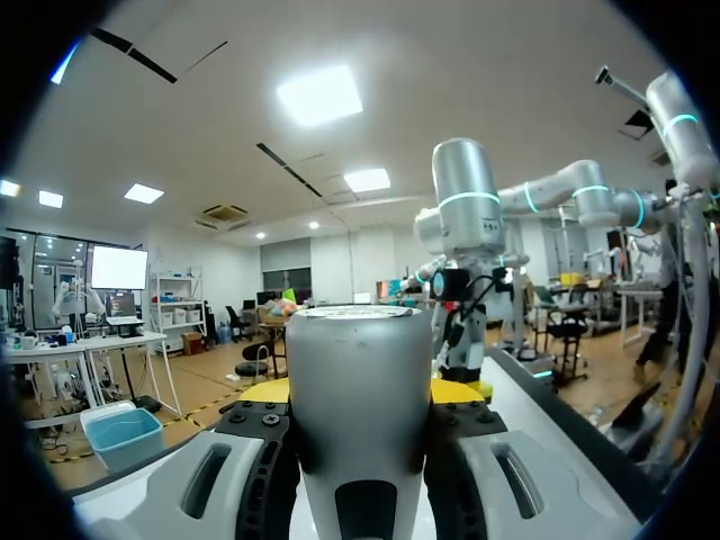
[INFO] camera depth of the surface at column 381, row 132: 2.18 m
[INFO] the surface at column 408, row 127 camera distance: 2.10 m
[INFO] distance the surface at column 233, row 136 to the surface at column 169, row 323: 3.38 m
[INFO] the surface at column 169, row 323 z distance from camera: 3.13 m
